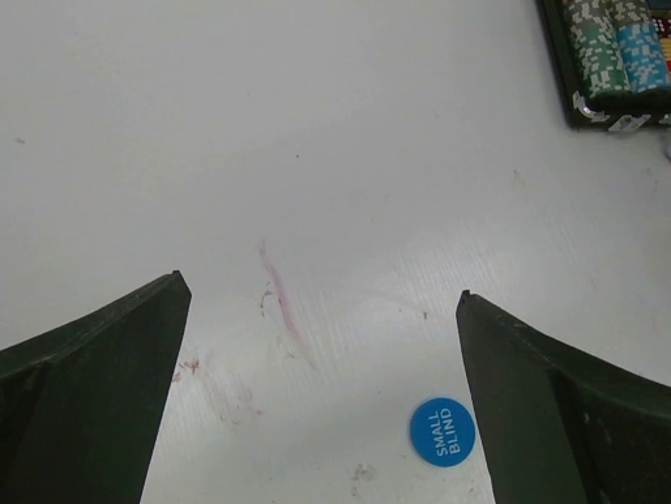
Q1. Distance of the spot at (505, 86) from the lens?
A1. 48.8 centimeters

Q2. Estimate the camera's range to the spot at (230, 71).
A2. 45.7 centimeters

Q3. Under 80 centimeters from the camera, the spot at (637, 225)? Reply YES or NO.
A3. YES

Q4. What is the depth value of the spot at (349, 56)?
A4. 47.6 centimeters

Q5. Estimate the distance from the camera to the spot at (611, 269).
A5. 44.9 centimeters

